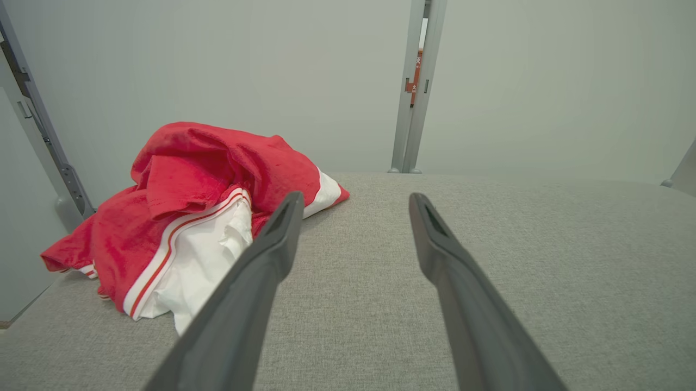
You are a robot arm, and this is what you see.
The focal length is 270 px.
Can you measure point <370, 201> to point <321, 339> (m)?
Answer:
0.213
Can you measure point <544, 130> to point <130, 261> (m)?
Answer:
0.974
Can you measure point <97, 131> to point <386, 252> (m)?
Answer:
0.886
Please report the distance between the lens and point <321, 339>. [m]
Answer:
0.215
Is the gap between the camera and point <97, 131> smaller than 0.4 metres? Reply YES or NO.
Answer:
NO
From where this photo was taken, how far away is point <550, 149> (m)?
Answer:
0.801
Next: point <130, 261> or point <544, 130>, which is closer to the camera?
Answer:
point <130, 261>
